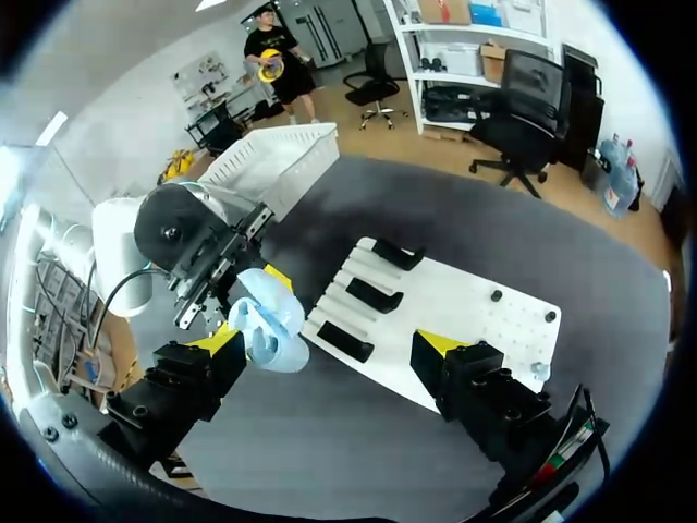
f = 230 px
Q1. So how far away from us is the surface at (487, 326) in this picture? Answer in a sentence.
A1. The surface at (487, 326) appears at a camera distance of 0.203 m.

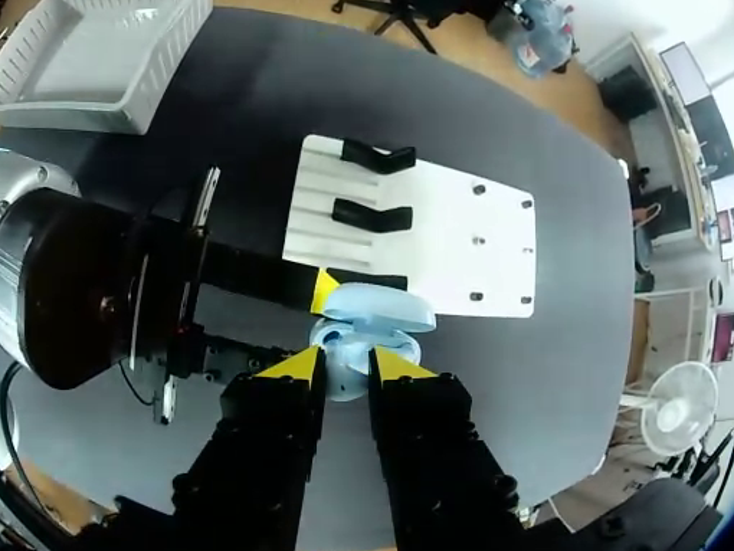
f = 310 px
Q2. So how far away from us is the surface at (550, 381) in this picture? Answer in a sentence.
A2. The surface at (550, 381) appears at a camera distance of 0.358 m.

